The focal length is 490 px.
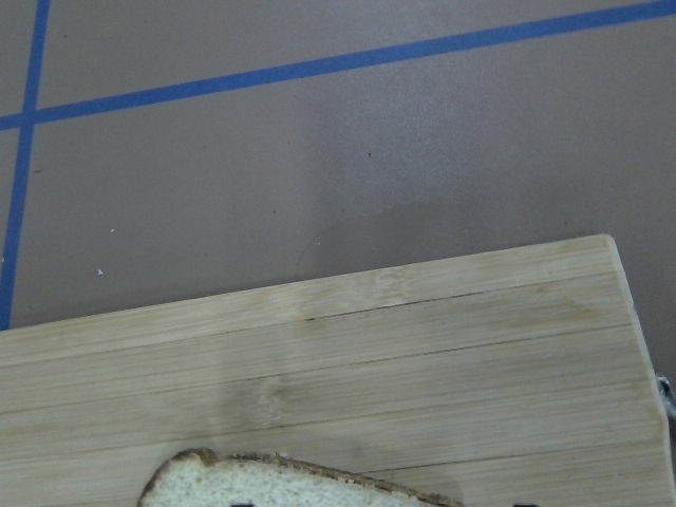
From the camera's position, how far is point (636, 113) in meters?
0.248

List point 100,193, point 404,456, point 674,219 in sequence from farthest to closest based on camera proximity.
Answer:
point 100,193, point 674,219, point 404,456

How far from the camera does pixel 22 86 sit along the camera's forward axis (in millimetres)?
323

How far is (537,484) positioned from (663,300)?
10.3cm

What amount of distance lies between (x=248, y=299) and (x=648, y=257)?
0.628 ft

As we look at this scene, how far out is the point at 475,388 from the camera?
0.692 ft

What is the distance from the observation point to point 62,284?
10.95 inches

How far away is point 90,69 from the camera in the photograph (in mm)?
317

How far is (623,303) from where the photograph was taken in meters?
0.210

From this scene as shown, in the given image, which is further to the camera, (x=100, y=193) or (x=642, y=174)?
(x=100, y=193)

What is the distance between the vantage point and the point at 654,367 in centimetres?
21.6

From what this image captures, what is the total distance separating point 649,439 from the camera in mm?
195

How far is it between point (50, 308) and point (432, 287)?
0.700ft

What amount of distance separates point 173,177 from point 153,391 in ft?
0.397

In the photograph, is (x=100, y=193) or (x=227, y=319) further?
(x=100, y=193)

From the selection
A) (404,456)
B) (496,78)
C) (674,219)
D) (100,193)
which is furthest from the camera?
(100,193)

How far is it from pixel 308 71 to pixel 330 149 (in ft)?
0.174

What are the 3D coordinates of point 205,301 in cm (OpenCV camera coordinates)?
(-6.7, 2.5, 24.5)

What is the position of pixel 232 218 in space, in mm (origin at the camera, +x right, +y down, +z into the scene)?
(-59, -19, 271)

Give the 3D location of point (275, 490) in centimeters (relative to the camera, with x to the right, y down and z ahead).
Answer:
(-2.7, 10.3, 21.0)

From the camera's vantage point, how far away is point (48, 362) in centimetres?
25.2

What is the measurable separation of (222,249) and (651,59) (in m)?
0.248

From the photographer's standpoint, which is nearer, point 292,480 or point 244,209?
point 292,480
